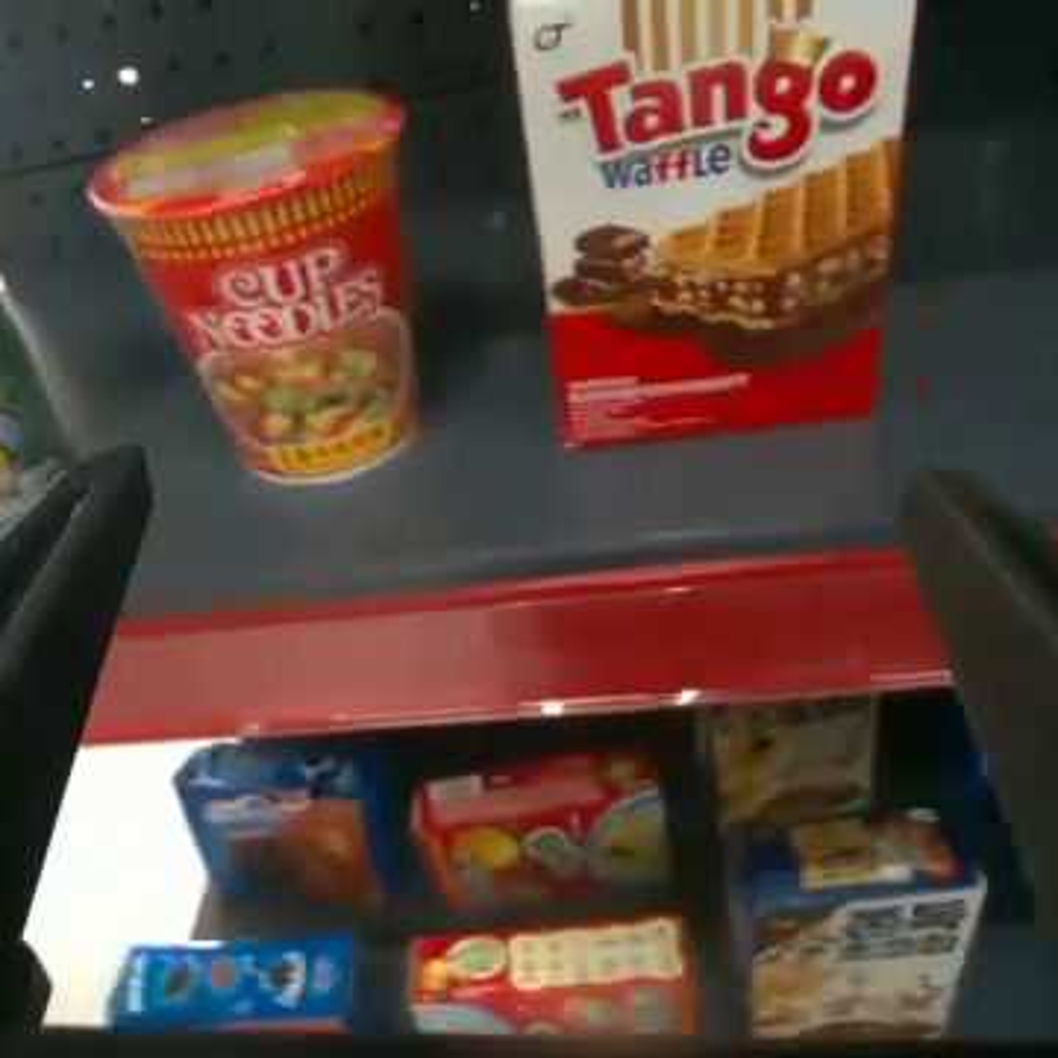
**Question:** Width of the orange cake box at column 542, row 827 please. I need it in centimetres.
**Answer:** My estimate is 8.9 centimetres.

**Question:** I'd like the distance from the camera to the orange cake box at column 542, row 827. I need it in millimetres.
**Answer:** Roughly 596 millimetres.

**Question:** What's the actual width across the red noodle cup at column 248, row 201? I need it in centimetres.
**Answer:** Around 7.4 centimetres, I'd say.

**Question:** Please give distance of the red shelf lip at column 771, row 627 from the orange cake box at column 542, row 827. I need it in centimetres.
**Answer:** Best guess: 36.4 centimetres.

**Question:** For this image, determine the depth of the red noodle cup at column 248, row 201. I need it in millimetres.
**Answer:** Close to 252 millimetres.

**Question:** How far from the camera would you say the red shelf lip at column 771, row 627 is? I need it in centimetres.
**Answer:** Depth: 26.7 centimetres.

